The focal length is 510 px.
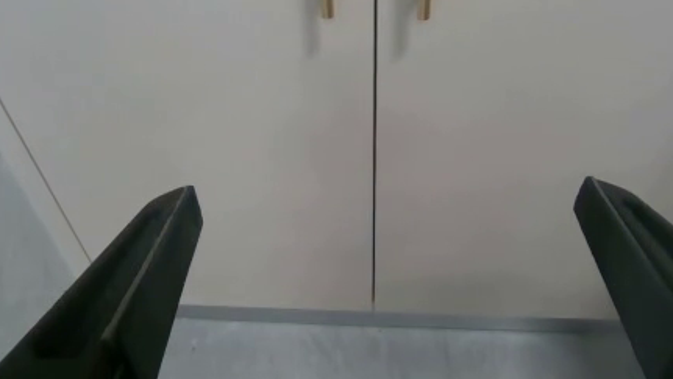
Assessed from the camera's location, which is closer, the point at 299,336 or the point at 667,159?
the point at 667,159

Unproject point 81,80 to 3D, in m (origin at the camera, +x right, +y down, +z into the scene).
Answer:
(-0.248, -0.106, 0.515)

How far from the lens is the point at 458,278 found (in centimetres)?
65.9

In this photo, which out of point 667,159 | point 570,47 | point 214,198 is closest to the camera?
point 570,47

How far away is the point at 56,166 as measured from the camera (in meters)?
0.591

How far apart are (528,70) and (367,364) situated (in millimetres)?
495

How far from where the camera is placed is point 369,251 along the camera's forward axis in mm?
640

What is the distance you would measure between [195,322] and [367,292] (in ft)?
1.032

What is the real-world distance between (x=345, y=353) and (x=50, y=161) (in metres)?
0.479

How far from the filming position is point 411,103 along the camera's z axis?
1.629 feet

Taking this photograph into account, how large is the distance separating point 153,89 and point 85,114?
8.8cm

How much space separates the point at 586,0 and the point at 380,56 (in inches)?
6.86

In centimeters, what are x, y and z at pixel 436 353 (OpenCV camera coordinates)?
(15.4, 25.3, 77.3)

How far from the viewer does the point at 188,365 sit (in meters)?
0.774

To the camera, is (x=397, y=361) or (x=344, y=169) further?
(x=397, y=361)

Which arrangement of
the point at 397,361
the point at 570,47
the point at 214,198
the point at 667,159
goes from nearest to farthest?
the point at 570,47, the point at 667,159, the point at 214,198, the point at 397,361

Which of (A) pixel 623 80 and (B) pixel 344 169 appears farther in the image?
(B) pixel 344 169

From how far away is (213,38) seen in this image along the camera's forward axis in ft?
1.551

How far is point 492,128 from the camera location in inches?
19.95

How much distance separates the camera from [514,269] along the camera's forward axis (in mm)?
638

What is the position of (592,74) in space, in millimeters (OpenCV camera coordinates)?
(230, -103, 459)

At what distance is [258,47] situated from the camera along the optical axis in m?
0.474

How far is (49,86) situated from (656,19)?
560mm
